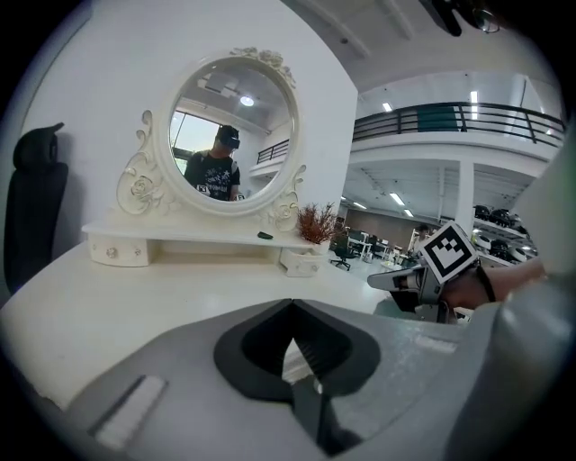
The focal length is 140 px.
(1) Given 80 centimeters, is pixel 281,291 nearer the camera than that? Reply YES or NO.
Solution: YES
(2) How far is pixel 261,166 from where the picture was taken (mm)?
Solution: ~492 millimeters
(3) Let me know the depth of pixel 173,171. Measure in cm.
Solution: ~30.3 centimeters
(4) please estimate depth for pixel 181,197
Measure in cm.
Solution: ~33.3 centimeters
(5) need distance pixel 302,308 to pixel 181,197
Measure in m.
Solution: ~0.437 meters
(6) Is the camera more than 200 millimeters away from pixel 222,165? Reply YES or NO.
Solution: YES
